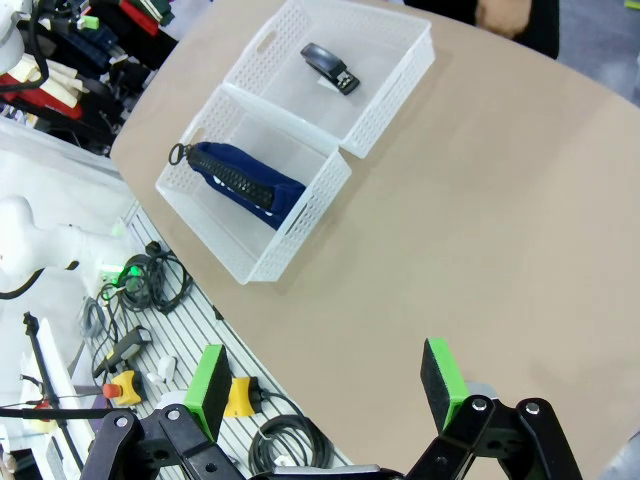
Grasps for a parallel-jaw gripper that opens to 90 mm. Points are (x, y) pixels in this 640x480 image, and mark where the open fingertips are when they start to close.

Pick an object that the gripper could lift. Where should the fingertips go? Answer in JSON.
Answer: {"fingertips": [[312, 86], [346, 52]]}

